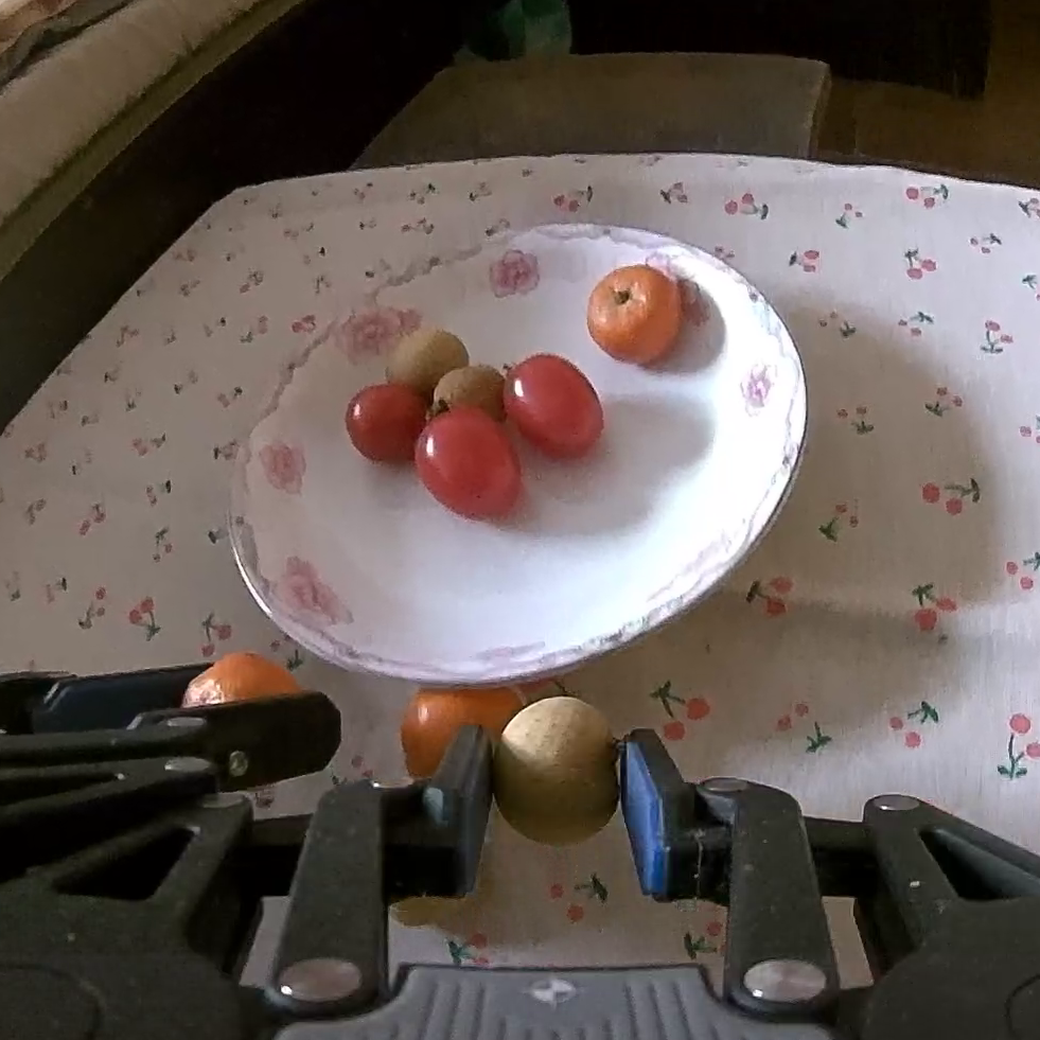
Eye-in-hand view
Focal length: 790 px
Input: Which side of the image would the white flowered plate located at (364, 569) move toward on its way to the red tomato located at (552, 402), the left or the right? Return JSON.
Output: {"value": "right"}
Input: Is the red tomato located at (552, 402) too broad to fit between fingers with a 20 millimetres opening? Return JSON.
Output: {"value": true}
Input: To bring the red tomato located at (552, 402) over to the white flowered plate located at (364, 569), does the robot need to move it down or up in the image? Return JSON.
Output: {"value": "down"}
